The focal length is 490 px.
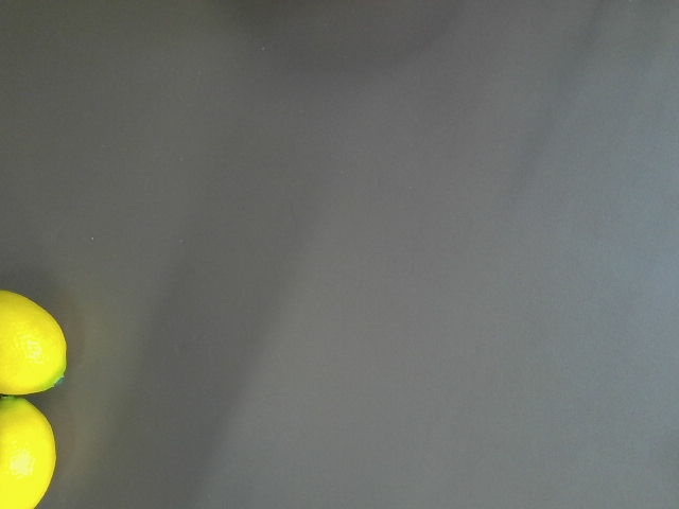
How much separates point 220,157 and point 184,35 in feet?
0.329

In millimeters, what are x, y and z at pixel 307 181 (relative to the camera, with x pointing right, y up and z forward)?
(-26, 56, 384)

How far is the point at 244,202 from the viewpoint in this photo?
385 millimetres

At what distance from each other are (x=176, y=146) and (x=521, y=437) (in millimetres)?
352

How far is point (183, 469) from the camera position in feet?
1.275

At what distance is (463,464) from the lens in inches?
15.01

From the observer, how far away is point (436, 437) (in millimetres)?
382

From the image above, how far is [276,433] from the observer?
15.19 inches

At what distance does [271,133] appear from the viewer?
15.12 inches

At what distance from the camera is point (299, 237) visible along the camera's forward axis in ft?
1.261

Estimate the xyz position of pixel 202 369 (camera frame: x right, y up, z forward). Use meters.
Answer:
(-0.110, -0.092, 0.388)

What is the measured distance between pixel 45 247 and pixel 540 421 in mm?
413

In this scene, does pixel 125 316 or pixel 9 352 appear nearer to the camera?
pixel 9 352

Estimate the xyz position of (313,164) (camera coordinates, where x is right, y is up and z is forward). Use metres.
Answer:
(-0.021, 0.069, 0.383)

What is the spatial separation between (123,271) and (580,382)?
36.7cm

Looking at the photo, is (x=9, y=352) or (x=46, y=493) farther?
(x=46, y=493)

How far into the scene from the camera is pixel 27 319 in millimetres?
350

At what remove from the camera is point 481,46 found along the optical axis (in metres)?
0.378

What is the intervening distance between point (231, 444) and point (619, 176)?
0.366 metres

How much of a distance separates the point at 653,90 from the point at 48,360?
49.2 cm
